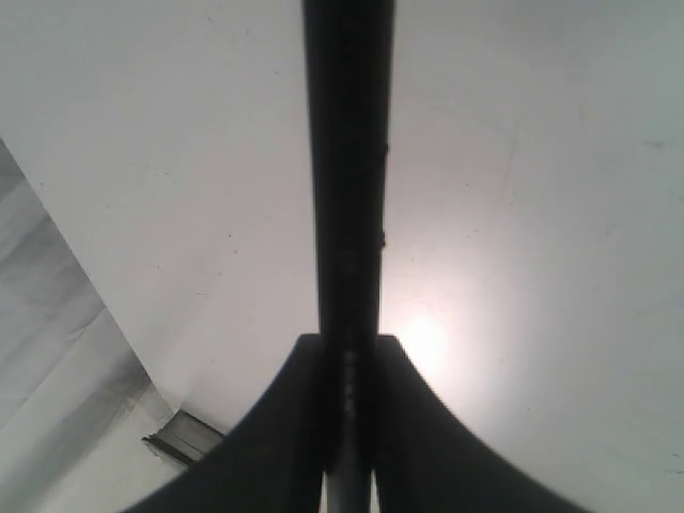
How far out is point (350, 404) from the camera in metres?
0.100

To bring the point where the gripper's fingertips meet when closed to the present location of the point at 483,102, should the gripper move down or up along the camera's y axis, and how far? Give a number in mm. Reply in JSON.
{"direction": "up", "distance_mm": 70}

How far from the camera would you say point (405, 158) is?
0.189m

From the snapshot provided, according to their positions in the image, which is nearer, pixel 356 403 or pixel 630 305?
pixel 356 403

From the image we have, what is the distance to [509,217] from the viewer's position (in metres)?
0.185

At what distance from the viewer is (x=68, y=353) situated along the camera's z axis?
67.8cm

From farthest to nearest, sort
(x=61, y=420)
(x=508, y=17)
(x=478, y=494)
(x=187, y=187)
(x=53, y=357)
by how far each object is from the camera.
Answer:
(x=61, y=420) → (x=53, y=357) → (x=187, y=187) → (x=508, y=17) → (x=478, y=494)

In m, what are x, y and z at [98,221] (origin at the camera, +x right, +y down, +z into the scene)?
(-0.179, -0.008, 0.393)

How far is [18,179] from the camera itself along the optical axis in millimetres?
477

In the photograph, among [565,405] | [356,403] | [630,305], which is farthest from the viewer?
[565,405]

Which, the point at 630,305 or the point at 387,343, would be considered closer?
the point at 387,343

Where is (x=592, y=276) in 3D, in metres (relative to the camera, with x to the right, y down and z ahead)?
(0.088, 0.015, 0.186)

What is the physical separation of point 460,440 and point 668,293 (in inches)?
5.41

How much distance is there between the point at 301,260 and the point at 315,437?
0.207m

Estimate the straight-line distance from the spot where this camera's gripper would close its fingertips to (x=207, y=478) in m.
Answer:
0.058

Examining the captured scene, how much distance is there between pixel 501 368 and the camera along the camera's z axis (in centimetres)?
26.2

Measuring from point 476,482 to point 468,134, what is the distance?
123 mm

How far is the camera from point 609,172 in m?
0.153

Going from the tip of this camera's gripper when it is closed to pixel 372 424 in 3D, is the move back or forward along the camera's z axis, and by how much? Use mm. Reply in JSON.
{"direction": "back", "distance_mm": 42}

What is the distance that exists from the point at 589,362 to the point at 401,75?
0.484 feet

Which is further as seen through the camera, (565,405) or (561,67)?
(565,405)

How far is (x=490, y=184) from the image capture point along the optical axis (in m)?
0.178

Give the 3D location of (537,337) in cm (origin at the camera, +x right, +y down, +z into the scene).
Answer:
(8.5, 4.5, 22.8)

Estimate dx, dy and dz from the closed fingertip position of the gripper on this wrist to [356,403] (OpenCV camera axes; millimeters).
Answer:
(1, -2, -28)

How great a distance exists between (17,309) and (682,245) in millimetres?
596

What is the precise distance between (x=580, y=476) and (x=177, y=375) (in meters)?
0.496

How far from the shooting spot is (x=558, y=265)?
0.625ft
